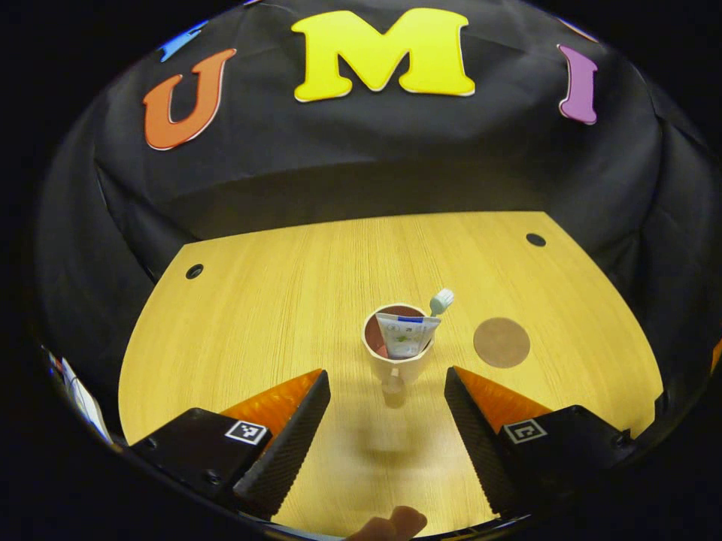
**Question:** For my depth test, please say which of the spot at <188, 285> and the spot at <333, 393> is the farther object. Answer in a sentence.
**Answer:** Of the two, the spot at <188, 285> and the spot at <333, 393>, the farther is the spot at <188, 285>.

**Question:** Who's closer to the camera, the spot at <426, 365> or the spot at <366, 114>? Answer in a sentence.
**Answer:** Depth-wise, of the spot at <426, 365> and the spot at <366, 114>, the nearer is the spot at <426, 365>.

**Question:** How far back from the lens is the spot at <329, 287>? Answer in a sentence.
**Answer:** Along the camera's viewing axis, the spot at <329, 287> is 0.422 m out.

**Question:** What's the z-distance of the spot at <192, 288> from the camera? Tell me briefly.
**Answer:** The spot at <192, 288> sits 0.450 m from the camera.

**Question:** How far does the spot at <441, 146> lie from the point of view of this shot? Answer in a sentence.
**Answer:** The spot at <441, 146> appears at a camera distance of 0.401 m.

